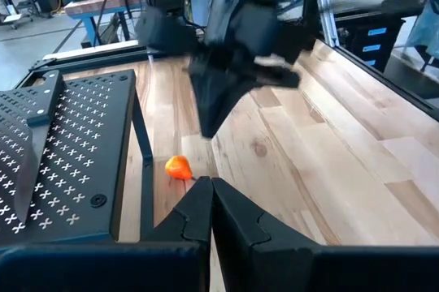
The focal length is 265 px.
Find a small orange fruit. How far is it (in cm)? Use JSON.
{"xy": [179, 168], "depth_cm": 33.3}
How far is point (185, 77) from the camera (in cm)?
58.0
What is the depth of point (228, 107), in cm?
29.0
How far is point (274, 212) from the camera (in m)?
0.287
